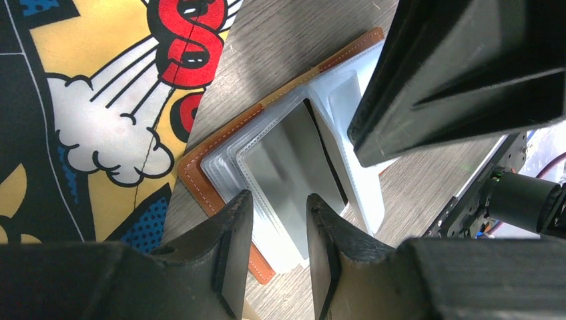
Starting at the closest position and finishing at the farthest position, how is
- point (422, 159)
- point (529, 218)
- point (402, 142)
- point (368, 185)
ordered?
point (402, 142) → point (368, 185) → point (422, 159) → point (529, 218)

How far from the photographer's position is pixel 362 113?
0.467 ft

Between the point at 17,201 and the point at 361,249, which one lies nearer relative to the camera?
the point at 361,249

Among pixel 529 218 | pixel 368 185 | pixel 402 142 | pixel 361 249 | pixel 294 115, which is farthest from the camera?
pixel 529 218

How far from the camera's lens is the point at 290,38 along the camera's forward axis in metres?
0.160

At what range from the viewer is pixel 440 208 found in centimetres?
32.1

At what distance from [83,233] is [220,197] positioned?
60 millimetres

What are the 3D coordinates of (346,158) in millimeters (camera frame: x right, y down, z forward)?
(36, -2, 167)

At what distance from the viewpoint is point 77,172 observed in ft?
0.377

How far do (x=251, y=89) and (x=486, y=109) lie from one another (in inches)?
4.30

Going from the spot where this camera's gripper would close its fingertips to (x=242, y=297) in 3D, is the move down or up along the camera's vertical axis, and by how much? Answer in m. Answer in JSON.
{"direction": "down", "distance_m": 0.035}

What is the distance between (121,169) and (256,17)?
9.9 centimetres

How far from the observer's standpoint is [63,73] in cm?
9.7

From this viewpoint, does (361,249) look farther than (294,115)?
No

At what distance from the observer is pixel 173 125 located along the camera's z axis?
13.5 centimetres

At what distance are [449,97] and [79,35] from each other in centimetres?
13.7

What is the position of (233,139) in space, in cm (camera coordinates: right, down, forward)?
(-2.5, -1.1, 14.4)

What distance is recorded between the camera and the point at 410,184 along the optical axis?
10.71 inches

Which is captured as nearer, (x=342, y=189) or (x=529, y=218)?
(x=342, y=189)

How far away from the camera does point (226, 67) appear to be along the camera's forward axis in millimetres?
144

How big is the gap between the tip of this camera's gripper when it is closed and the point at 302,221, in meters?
0.030

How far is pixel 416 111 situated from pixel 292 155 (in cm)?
6.6

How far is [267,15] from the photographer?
0.149m

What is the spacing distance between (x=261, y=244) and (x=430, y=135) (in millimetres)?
104

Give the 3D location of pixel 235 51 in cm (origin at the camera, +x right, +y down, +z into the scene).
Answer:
(-2.4, -5.5, 14.5)

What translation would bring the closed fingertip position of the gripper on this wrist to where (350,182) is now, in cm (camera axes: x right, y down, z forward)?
(4.3, -0.6, 2.4)

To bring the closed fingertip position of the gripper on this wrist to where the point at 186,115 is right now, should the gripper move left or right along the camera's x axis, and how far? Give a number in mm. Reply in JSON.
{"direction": "left", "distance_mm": 44}
